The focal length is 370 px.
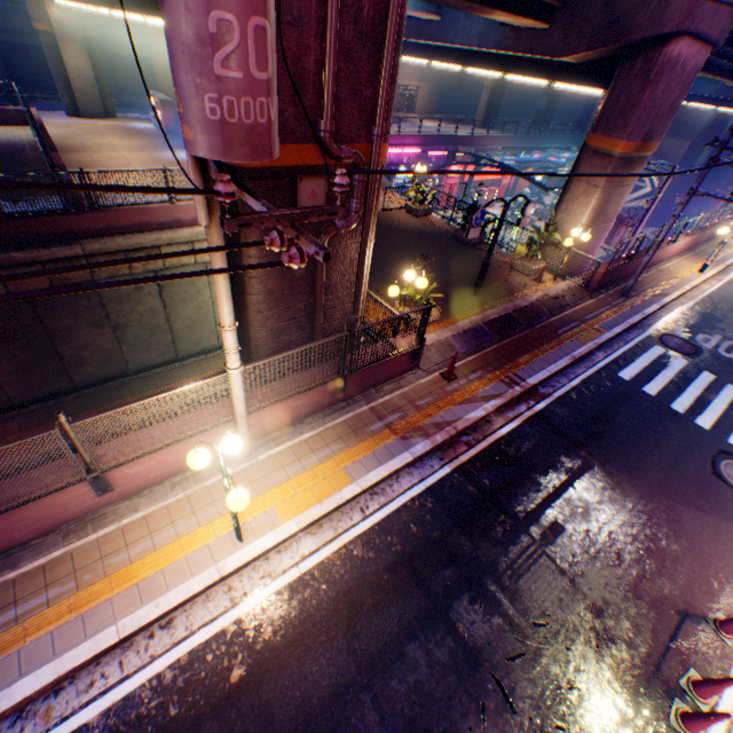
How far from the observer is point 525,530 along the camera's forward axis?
7121 millimetres

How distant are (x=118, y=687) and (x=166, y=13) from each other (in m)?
7.23

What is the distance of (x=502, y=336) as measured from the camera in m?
11.8

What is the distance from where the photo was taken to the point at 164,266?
1466 cm

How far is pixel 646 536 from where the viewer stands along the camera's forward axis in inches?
289

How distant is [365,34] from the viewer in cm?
573

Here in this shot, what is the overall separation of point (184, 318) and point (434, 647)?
15710mm

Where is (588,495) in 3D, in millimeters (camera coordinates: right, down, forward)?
(4790, 2785, 7922)

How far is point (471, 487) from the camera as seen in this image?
771cm

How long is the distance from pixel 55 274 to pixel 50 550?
579 cm

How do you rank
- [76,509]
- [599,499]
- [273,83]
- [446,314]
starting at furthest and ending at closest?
[446,314] → [599,499] → [76,509] → [273,83]

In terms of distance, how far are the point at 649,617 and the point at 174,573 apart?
7860mm

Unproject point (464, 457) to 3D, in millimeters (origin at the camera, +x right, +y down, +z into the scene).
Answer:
(2211, 2055, 8273)

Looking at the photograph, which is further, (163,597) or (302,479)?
(302,479)

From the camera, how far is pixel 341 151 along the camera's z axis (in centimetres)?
635

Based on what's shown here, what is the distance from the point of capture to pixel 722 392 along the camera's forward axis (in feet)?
37.4

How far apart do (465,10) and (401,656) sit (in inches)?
708

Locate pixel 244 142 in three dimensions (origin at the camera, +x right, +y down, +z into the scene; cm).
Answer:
(-98, -181, 296)

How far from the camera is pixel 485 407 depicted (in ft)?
30.5

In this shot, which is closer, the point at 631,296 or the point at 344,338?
the point at 344,338

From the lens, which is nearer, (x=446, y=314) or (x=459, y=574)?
(x=459, y=574)

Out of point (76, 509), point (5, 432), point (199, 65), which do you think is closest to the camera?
point (199, 65)

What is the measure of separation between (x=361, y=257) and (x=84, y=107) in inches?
1219
